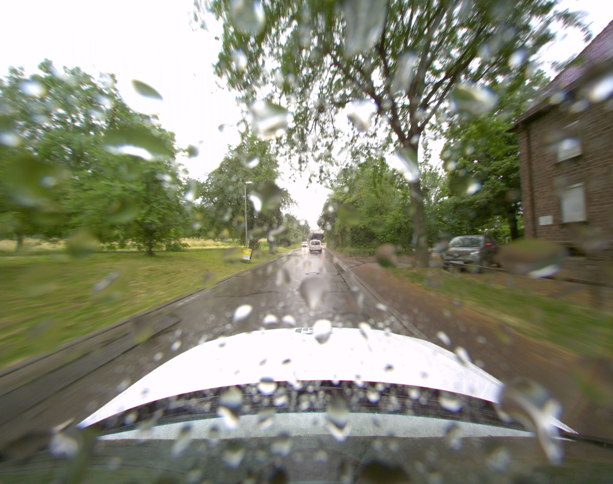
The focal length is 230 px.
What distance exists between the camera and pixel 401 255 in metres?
19.2

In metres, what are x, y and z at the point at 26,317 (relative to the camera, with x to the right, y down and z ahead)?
(-5.48, 1.47, 4.42)

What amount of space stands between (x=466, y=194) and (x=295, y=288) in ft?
67.7

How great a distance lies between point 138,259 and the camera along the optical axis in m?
10.8

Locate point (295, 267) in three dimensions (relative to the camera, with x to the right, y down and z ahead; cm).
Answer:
(-92, 159, 1387)

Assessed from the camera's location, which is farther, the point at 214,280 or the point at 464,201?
the point at 464,201

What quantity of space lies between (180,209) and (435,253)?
12961mm

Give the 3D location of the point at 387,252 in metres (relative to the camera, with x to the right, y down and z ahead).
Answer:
(7.05, 1.04, 21.15)

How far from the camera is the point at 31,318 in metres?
4.49

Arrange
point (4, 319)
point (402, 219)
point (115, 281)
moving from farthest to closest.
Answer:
point (402, 219)
point (115, 281)
point (4, 319)

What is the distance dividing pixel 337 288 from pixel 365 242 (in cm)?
1580

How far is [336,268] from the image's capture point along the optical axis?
13.1 metres

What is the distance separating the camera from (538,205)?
13.6 m

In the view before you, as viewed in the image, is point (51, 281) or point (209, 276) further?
point (209, 276)

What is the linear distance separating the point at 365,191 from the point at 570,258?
1711 cm

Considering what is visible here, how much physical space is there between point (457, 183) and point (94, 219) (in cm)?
2661

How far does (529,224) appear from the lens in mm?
14242

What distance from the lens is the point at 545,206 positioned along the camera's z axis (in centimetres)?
1323

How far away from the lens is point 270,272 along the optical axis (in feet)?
39.4

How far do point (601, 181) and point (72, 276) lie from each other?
69.5 ft

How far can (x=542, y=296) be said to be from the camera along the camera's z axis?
16.4 feet

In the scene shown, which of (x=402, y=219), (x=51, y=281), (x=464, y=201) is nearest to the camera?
(x=51, y=281)

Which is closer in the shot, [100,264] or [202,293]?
[202,293]
